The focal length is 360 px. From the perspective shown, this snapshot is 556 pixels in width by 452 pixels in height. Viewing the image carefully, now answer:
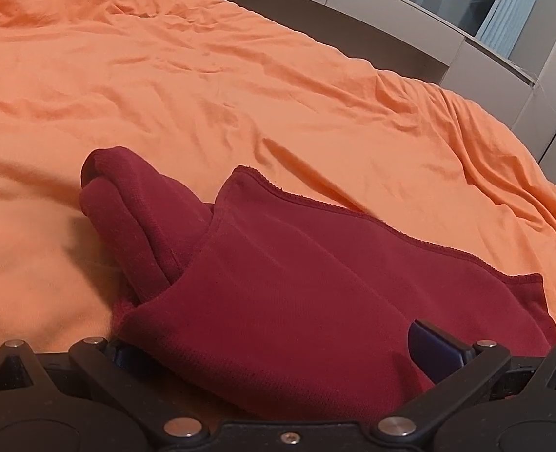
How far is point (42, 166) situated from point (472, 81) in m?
1.866

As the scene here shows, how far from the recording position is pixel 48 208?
5.56 inches

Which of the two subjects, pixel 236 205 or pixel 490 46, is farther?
pixel 490 46

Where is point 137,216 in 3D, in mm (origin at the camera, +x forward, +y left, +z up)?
(130, 53, 4)

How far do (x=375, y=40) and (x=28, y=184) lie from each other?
1826 millimetres

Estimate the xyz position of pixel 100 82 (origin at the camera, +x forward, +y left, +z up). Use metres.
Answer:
(0.390, 0.223, 0.179)

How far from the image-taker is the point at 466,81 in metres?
1.522

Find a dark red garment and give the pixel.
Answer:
(286, 288)

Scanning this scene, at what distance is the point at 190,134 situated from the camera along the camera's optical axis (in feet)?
1.322

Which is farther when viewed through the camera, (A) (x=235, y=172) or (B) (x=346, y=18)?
(B) (x=346, y=18)

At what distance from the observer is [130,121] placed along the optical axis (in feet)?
1.185

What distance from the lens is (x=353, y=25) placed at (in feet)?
5.223

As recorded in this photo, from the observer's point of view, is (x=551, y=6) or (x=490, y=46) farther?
(x=490, y=46)

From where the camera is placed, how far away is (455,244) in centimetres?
43.4

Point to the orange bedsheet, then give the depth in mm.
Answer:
(139, 92), 410 mm

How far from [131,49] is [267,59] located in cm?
34.9

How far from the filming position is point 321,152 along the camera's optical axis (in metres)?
0.486

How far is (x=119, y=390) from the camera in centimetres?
7.0

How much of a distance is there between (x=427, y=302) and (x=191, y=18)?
102.0 centimetres
